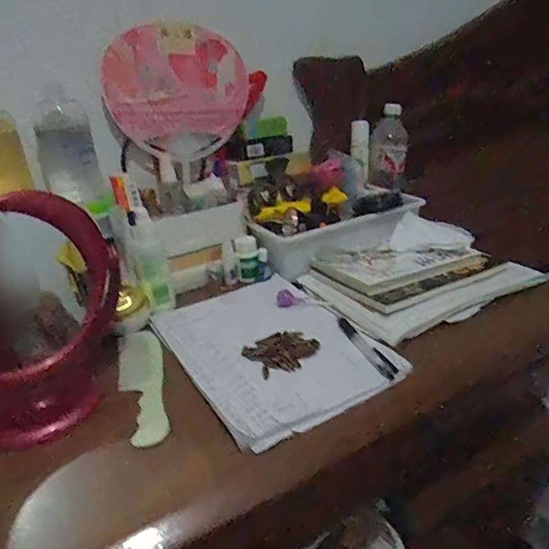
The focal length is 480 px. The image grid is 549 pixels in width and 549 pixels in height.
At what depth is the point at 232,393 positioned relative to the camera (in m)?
0.51

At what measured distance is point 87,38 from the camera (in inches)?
25.95

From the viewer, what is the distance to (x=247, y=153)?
2.653 ft

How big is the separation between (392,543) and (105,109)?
726 millimetres

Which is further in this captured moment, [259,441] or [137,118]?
[137,118]

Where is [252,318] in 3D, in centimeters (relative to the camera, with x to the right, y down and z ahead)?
(-3.0, 6.0, 64.6)

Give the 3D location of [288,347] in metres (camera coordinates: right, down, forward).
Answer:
(0.017, 0.087, 0.571)

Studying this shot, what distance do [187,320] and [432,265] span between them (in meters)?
0.35

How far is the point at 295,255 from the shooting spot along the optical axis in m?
0.73

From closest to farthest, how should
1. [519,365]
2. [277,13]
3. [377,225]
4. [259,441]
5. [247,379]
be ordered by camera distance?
[259,441], [247,379], [519,365], [377,225], [277,13]

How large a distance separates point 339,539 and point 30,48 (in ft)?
2.46

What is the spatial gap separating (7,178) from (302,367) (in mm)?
457

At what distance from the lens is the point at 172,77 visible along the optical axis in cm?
75.1

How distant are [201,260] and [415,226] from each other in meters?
0.33

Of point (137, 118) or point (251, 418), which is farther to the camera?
point (137, 118)

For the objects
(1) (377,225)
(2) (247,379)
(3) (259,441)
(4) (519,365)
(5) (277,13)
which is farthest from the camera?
(5) (277,13)

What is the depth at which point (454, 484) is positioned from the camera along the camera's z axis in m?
0.64

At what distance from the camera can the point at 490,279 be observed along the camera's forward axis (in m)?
0.66

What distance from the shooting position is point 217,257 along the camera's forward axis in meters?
0.75

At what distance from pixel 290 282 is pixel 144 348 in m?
0.23

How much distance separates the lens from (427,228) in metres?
0.74

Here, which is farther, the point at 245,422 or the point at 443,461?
the point at 443,461

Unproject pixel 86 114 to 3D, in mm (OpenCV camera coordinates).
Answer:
(-266, -227, 682)
